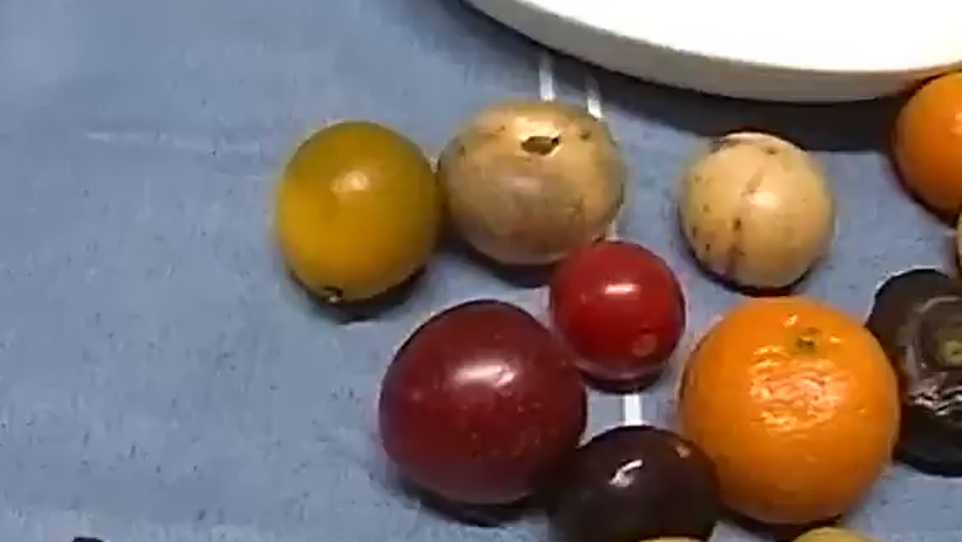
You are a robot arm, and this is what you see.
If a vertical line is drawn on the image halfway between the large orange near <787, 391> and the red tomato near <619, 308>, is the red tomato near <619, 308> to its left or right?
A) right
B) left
B
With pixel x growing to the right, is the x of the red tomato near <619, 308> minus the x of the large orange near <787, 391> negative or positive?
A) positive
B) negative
B
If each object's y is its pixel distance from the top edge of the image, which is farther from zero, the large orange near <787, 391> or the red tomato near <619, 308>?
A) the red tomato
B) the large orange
B
